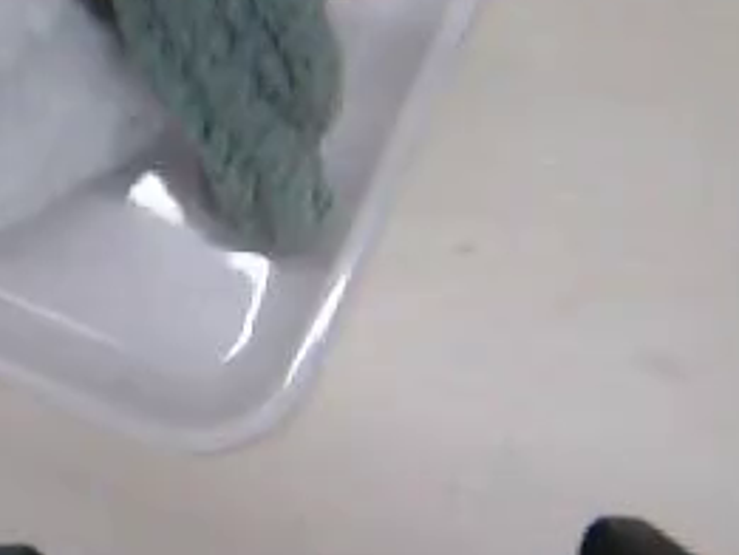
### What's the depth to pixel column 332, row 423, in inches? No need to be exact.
14 inches

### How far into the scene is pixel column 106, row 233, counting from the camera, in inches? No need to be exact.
14 inches

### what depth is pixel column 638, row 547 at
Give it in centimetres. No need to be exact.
11 centimetres

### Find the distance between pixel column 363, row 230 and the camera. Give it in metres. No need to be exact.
0.36 metres

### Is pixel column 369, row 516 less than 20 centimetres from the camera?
Nope

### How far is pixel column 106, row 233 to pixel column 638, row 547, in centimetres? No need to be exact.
25 centimetres

